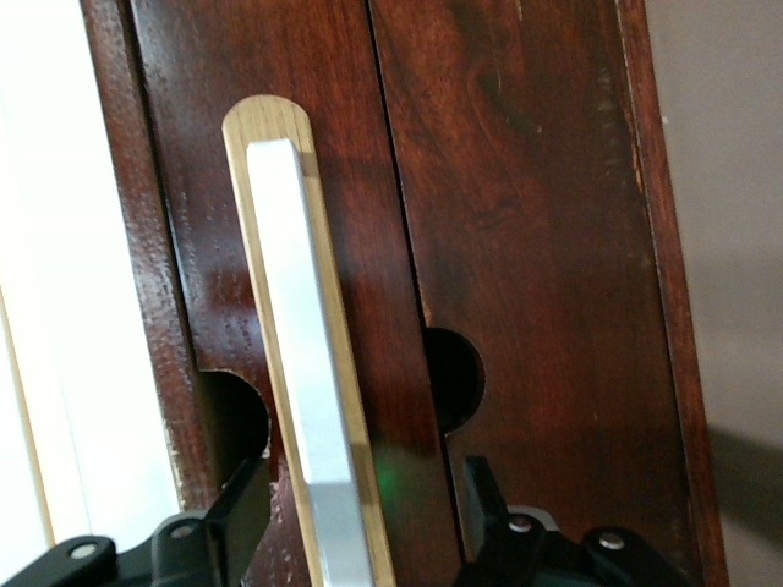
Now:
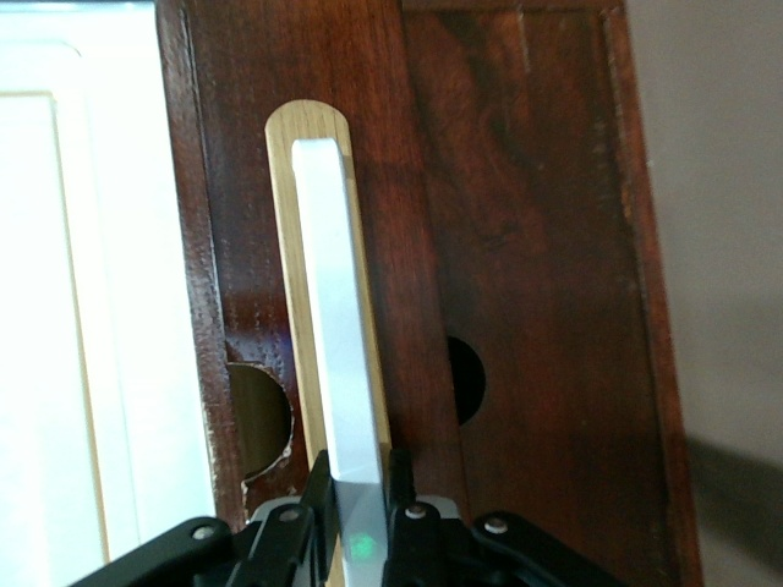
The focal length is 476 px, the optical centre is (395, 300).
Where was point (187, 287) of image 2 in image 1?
[136, 288]
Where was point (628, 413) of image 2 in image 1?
[643, 403]
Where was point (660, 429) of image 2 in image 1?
[678, 418]
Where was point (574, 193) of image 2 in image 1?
[578, 158]
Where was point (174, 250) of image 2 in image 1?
[117, 245]
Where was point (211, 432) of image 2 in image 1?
[175, 452]
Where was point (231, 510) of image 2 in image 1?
hidden
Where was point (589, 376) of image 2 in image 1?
[600, 364]
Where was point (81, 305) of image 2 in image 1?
[10, 314]
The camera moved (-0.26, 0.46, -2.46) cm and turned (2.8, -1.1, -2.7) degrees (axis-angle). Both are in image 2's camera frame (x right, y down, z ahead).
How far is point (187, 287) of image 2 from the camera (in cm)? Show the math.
Same point in image 1: (136, 288)
Lens distortion: small
Corrected for the turn = (136, 288) rotated by (-2.8, 1.1, 2.7) degrees = (148, 299)
Shift in x = 148 − 187 = -39 px
Pixels from centre = 148 − 395 = -247 px
Depth = (focal length × move right − pixels from centre × move ahead) / shift = (476 × (-0.26) − (-247) × (-2.46)) / (-39) = (-123.76 − 607.62) / (-39) = -731.38 / (-39) = 18.8 cm
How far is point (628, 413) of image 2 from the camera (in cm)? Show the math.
Same point in image 1: (643, 403)
Lens distortion: small
Corrected for the turn = (643, 403) rotated by (-2.8, 1.1, 2.7) degrees = (652, 441)
Shift in y = 441 − 413 = 28 px
Pixels from centre = 441 − 300 = 141 px
Depth = (focal length × move down − pixels from centre × move ahead) / shift = (476 × 0.46 − 141 × (-2.46)) / 28 = (218.96 − (-346.86)) / 28 = 565.82 / 28 = 20.2 cm
